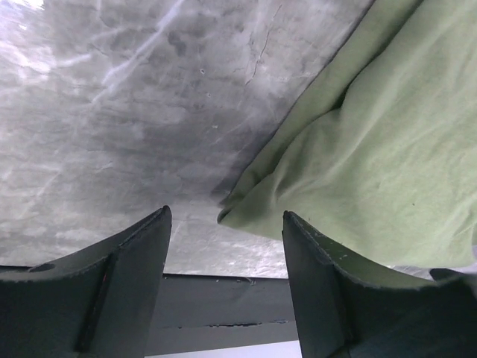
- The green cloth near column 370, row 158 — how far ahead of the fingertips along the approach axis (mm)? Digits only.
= 22
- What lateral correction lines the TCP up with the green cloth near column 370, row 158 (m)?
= 0.073 to the right
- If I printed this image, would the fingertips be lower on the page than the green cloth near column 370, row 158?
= yes
